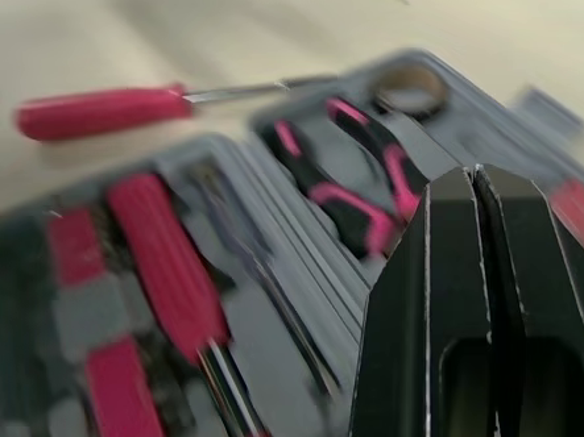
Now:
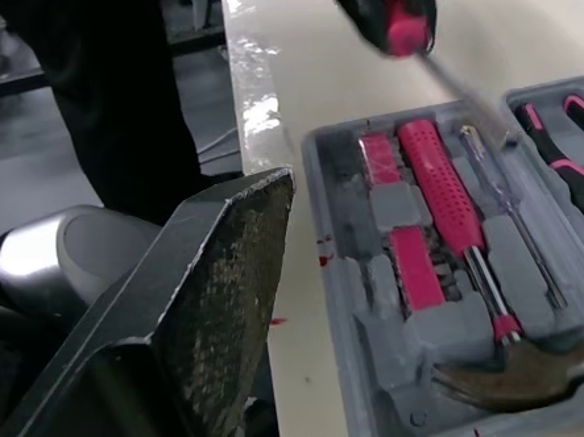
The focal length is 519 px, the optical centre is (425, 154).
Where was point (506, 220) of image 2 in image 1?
[256, 289]
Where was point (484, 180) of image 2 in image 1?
[228, 240]
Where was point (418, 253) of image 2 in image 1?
[127, 380]
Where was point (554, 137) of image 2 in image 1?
[319, 155]
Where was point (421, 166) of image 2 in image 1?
[137, 242]
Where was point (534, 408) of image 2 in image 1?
out of view
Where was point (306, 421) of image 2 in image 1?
out of view
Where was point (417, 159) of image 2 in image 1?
[131, 234]
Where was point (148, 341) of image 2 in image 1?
out of view
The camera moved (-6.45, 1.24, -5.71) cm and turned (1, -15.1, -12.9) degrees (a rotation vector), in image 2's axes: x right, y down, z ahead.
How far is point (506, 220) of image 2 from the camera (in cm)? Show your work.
Same point in image 1: (256, 289)
Lens distortion: small
With the camera's turn undone = (256, 289) rotated by (-1, 15.1, 12.9) degrees = (372, 267)
Shift in x = 372 − 506 = -134 px
Pixels from centre = 372 − 425 = -53 px
Depth = (focal length × move right − pixels from centre × move ahead) ÷ shift = (519 × (-6.45) − (-53) × (-5.71)) ÷ (-134) = (-3347.55 − 302.63) ÷ (-134) = -3650.18 ÷ (-134) = 27.2 cm
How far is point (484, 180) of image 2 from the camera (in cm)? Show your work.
Same point in image 1: (228, 240)
Lens distortion: small
With the camera's turn undone = (228, 240) rotated by (-1, 15.1, 12.9) degrees = (358, 215)
Shift in x = 358 − 484 = -126 px
Pixels from centre = 358 − 425 = -67 px
Depth = (focal length × move right − pixels from centre × move ahead) ÷ shift = (519 × (-6.45) − (-67) × (-5.71)) ÷ (-126) = (-3347.55 − 382.57) ÷ (-126) = -3730.12 ÷ (-126) = 29.6 cm
